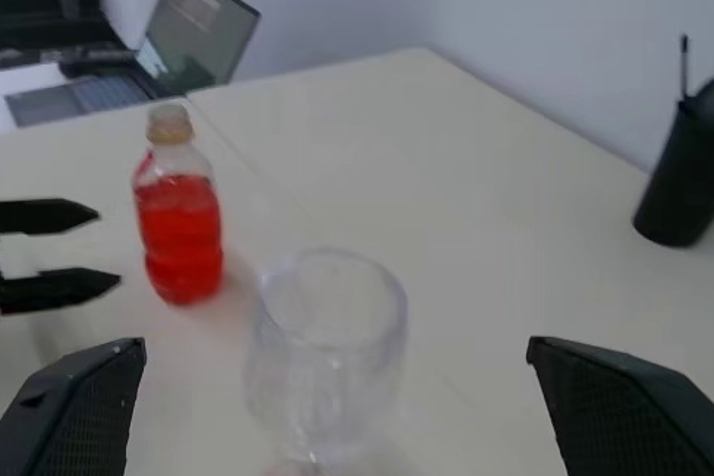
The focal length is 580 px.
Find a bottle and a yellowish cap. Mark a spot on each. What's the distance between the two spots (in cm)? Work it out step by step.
Bottle: pixel (173, 188), depth ≈ 39.0 cm
Yellowish cap: pixel (170, 123), depth ≈ 37.6 cm
Offset in the image plane ≈ 4.0 cm
Depth offset = 39.0 - 37.6 = 1.4 cm
Total distance = √(offset in the image plane² + depth offset²) = √(4.0² + 1.4²) = 4.2 cm
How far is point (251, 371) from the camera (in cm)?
24.2
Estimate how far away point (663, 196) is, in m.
0.51
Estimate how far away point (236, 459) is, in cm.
36.3
